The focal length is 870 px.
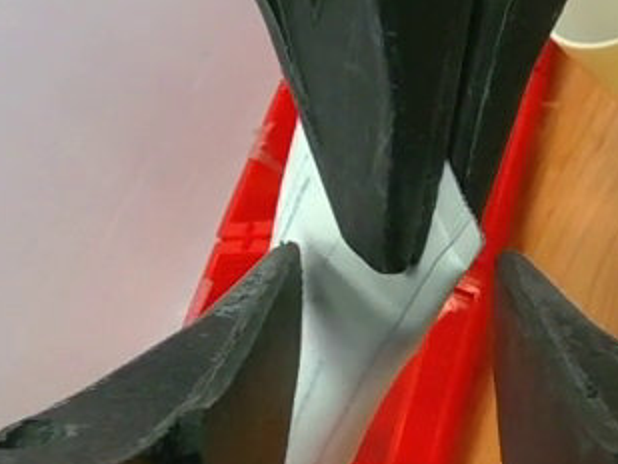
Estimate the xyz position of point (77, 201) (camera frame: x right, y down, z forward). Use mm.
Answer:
(-159, -23, 624)

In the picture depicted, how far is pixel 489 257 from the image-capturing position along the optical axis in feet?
1.423

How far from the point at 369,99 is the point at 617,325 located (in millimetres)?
330

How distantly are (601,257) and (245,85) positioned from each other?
13.48 inches

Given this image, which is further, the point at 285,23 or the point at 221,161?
the point at 221,161

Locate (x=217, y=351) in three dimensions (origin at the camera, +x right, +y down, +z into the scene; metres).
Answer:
(-0.010, 0.013, 0.099)

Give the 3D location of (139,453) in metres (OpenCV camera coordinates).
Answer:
(-0.012, 0.016, 0.067)

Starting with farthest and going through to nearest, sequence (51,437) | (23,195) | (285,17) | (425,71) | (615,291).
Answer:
(23,195) > (615,291) > (285,17) > (425,71) > (51,437)

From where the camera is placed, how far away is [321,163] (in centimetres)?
12.3

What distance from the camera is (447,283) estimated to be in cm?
12.4

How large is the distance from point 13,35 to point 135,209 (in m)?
0.147

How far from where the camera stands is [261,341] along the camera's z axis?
0.105 metres

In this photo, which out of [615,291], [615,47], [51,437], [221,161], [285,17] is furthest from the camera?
[221,161]

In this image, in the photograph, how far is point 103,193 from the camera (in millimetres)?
632

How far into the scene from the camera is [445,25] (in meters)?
0.100

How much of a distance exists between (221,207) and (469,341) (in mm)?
308

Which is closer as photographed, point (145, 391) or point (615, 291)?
point (145, 391)

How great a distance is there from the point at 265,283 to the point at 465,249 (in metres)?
0.028

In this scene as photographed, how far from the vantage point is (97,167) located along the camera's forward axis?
0.626 meters

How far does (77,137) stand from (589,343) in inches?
21.88

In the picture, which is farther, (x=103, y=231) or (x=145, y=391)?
(x=103, y=231)

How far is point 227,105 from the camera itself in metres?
0.670

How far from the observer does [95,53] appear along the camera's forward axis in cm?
61.1
